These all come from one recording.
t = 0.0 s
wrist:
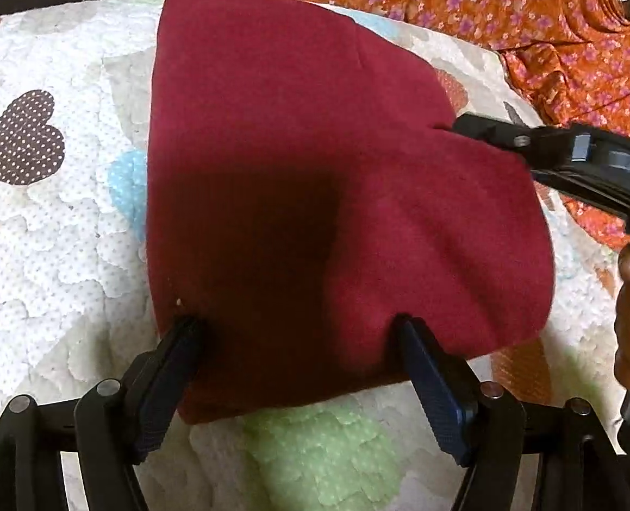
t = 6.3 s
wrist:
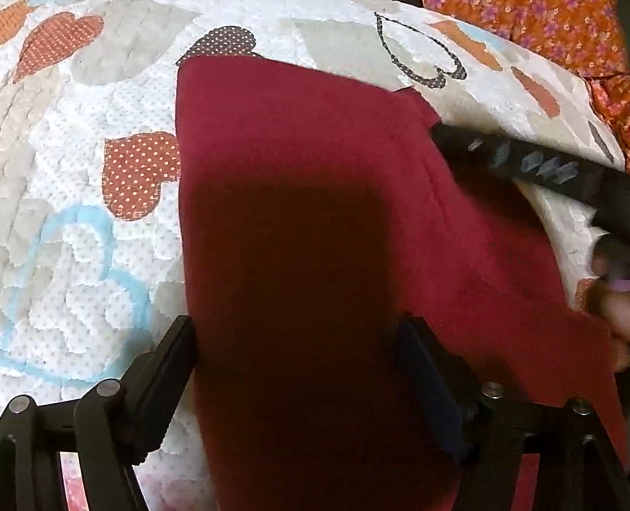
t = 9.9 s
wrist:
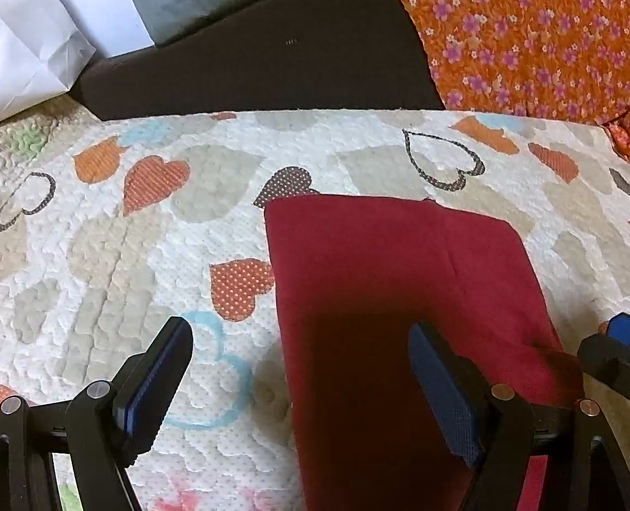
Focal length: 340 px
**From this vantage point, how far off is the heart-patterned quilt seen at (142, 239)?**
294 millimetres.

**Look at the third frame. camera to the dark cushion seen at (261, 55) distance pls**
443 millimetres.

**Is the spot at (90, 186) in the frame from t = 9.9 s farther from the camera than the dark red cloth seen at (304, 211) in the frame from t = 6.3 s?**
Yep.

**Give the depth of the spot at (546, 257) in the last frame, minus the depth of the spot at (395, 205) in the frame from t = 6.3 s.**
134 millimetres.

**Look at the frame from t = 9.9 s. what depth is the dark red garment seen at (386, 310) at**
210 millimetres.

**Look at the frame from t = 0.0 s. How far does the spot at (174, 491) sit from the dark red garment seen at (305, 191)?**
151 millimetres.

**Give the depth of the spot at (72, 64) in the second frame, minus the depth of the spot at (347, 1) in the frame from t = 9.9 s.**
-200 millimetres.

